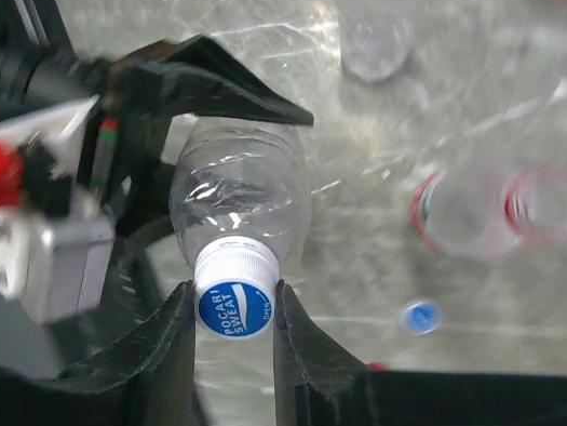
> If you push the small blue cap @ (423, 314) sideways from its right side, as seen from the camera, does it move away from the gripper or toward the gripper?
toward the gripper
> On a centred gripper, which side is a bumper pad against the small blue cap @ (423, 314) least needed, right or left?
left
